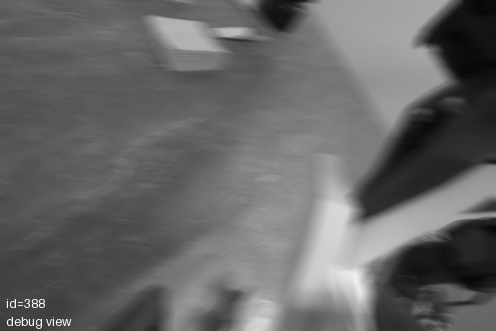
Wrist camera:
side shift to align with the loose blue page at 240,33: Left 4 centimetres
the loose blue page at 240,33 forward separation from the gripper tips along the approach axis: 39 centimetres
